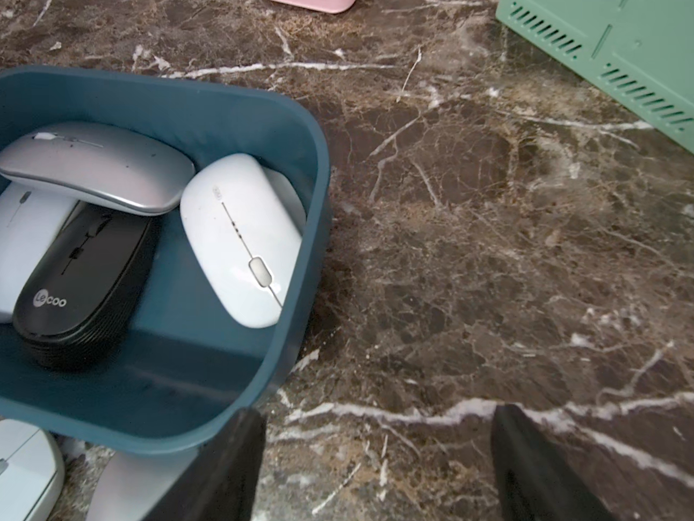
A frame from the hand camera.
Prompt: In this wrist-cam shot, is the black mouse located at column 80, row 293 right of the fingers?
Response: no

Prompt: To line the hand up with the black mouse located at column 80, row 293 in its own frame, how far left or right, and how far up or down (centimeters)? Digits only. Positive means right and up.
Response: (-16.5, -3.6)

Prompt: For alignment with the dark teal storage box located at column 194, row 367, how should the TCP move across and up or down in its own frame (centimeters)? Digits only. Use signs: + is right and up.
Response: (-10.4, -7.7)

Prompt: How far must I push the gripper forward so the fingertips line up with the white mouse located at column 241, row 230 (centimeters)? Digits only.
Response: 11.8

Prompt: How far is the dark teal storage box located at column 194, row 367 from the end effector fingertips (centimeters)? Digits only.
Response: 15.8

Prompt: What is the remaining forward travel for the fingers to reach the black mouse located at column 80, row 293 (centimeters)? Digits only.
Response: 10.0

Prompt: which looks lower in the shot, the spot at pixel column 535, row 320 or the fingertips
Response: the fingertips

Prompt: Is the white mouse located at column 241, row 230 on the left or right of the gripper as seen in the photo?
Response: left

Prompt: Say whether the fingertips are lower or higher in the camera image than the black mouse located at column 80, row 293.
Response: lower

